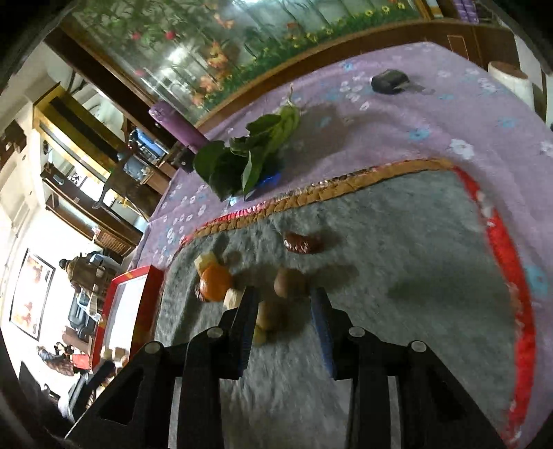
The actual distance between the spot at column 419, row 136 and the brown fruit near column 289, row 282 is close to eight inches.
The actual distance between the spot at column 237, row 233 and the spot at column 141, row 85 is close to sixty-four inches.
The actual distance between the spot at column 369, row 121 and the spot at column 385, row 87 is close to three inches.
